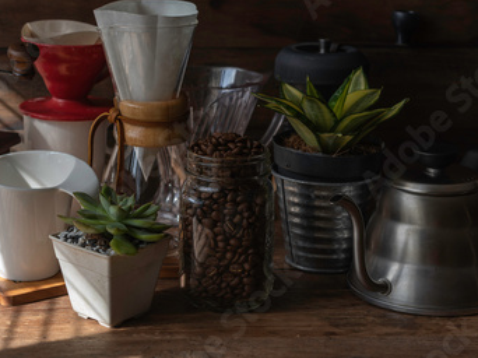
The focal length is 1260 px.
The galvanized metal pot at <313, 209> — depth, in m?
1.087 m

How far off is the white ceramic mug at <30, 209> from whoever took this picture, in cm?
104.2 cm

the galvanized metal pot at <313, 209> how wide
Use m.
0.101 m

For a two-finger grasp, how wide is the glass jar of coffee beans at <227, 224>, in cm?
7.5 cm

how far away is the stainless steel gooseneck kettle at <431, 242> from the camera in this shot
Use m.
1.020 m

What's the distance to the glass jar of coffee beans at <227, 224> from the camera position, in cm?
101.8 cm

